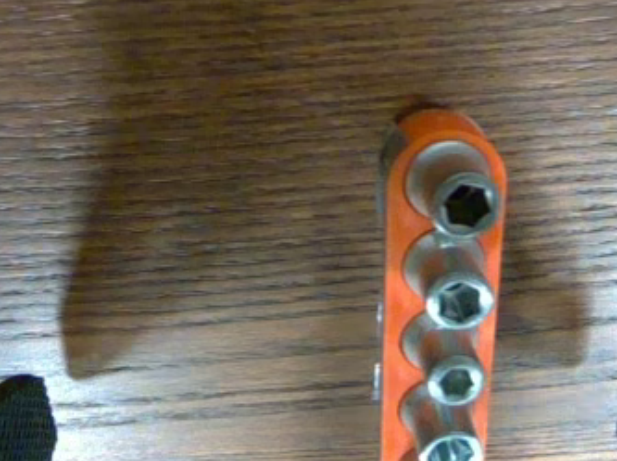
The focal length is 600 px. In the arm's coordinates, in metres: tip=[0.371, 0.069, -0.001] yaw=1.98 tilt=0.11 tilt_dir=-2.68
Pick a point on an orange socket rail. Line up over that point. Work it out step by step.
Orange socket rail: at (395, 300)
Spot straight below the gripper: (335, 368)
Gap right in the picture ≈ 0.009 m
Gap up in the picture ≈ 0.020 m
Picture right, in the arm's axes = (cos(yaw), sin(yaw)) = (cos(1.98), sin(1.98)) = (-0.398, 0.917)
Picture up, in the arm's axes = (-sin(yaw), cos(yaw)) = (-0.917, -0.398)
Move = gap right × picture right + gap up × picture up = 0.009 × (-0.398, 0.917) + 0.020 × (-0.917, -0.398) = (-0.022, 0.000) m
Target = tip + move = (0.371, 0.069) + (-0.022, 0.000) = (0.349, 0.069) m
Distance to move = √((-0.022)² + 0.000²) = 0.022 m
Lined up to begin with (within 0.02 m)? 0.022 ≥ 0.02, so no
